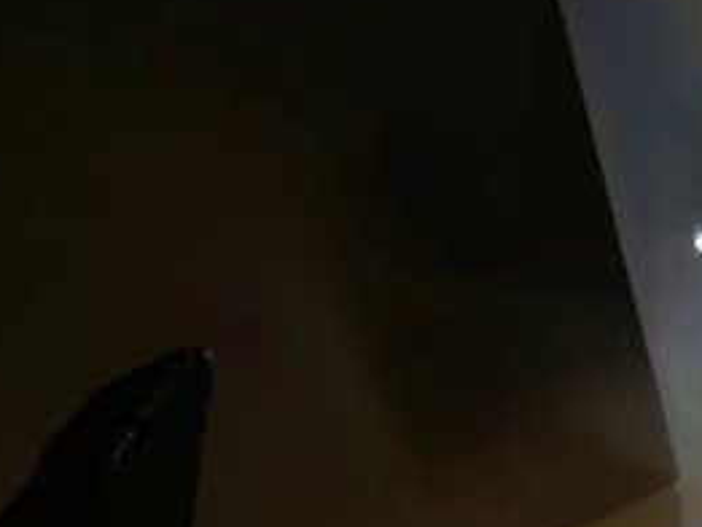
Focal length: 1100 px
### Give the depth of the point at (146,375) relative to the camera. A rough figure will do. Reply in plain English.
The point at (146,375) has a depth from the camera of 10 centimeters.

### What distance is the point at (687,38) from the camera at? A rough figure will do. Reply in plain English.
The scene depth at the point at (687,38) is 91 centimeters.

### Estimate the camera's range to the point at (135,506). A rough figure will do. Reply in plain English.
Relative to the camera, the point at (135,506) sits at a depth of 9 centimeters.

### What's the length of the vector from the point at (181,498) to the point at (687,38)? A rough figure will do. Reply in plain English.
Measured in 3D, the distance from the point at (181,498) to the point at (687,38) is 89 centimeters.

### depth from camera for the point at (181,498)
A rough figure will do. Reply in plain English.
Seen from the camera, the point at (181,498) lies at a depth of 10 centimeters.

